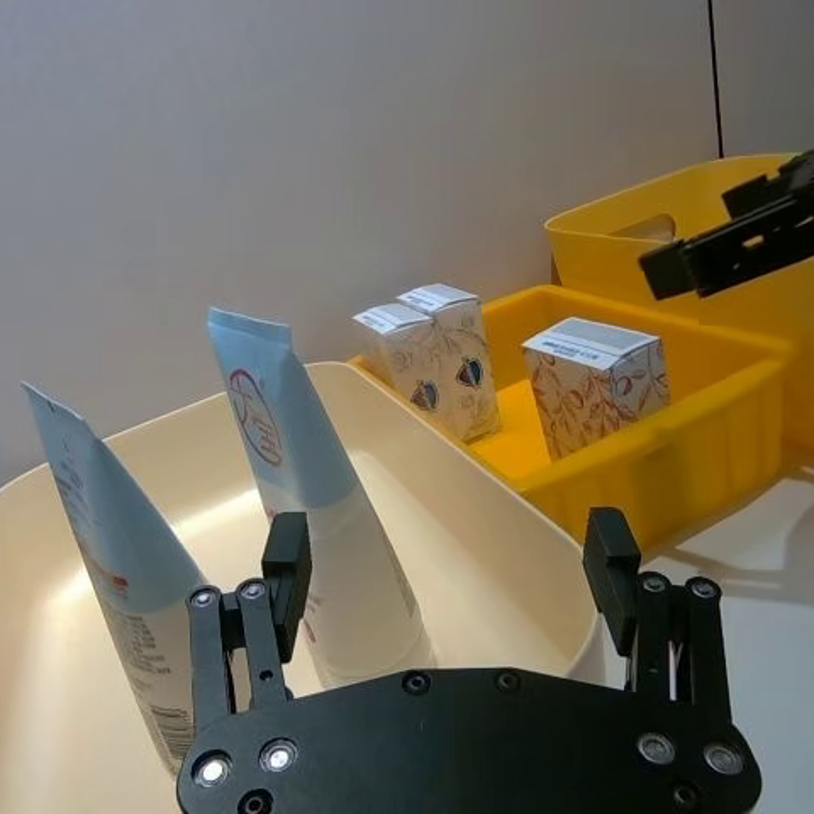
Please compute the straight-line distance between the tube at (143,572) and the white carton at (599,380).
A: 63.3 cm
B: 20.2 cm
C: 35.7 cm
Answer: B
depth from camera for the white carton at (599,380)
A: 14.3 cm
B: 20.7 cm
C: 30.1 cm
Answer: C
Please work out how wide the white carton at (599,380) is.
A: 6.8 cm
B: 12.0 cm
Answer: A
